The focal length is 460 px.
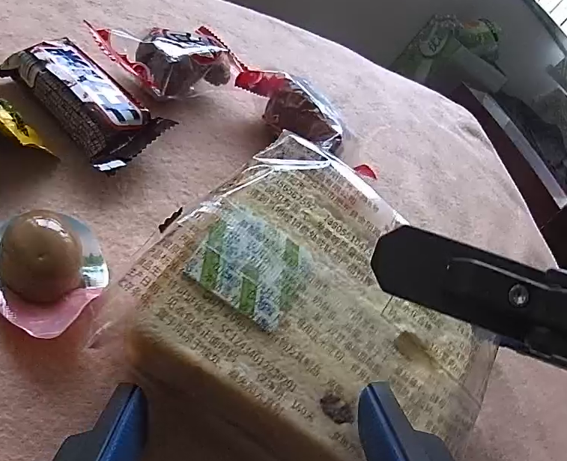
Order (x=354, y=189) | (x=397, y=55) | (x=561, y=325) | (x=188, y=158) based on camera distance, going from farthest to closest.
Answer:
(x=397, y=55) → (x=188, y=158) → (x=354, y=189) → (x=561, y=325)

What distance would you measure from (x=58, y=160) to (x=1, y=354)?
0.265 ft

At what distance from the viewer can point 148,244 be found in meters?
0.159

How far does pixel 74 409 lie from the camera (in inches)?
4.32

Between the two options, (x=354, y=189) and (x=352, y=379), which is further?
(x=354, y=189)

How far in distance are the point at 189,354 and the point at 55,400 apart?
0.134ft

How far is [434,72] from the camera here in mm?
878

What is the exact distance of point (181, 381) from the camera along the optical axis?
11.9 cm

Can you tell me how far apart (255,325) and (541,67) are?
1.258m

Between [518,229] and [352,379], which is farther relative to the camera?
[518,229]

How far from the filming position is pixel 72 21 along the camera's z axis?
0.712 feet

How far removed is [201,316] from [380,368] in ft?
0.185

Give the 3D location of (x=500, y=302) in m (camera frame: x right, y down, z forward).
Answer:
(0.052, 0.016, 0.101)

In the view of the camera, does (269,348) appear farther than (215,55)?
No

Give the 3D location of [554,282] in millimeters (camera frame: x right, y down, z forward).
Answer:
(67, 11, 99)

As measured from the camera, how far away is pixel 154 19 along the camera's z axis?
25.7cm

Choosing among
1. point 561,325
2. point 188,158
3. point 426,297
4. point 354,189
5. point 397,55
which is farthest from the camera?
point 397,55

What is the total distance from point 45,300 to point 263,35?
0.860 ft

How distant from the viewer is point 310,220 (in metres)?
0.144

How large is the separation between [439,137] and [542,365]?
20.9 cm

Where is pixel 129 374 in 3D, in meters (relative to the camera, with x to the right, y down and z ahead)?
(-0.045, 0.042, 0.125)

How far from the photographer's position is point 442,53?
2.815 ft

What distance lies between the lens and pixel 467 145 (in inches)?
16.24
